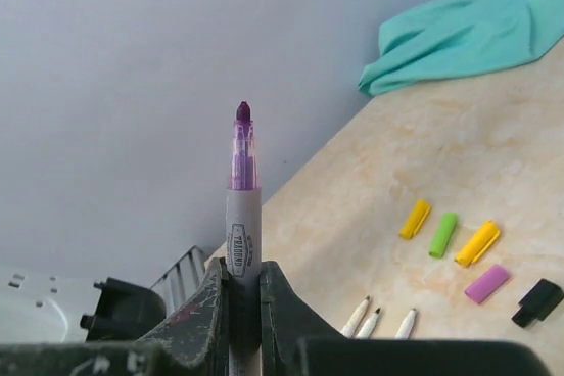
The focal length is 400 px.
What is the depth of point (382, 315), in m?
0.335
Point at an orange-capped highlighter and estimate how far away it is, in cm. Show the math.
Pixel: (484, 237)
Endpoints: (460, 263), (495, 225)
Apparent span = sqrt((495 - 460)**2 + (263 - 225)**2) = 52 px
Actual span ~ 4.0 cm
Distance from the camera = focal length * actual span / apparent span = 400 * 4.0 / 52 = 30.8 cm
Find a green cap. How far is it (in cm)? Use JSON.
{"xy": [449, 220], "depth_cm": 34.3}
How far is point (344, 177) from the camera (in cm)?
51.9
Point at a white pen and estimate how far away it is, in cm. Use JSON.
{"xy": [360, 312], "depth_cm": 34.4}
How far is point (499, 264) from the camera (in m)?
0.294
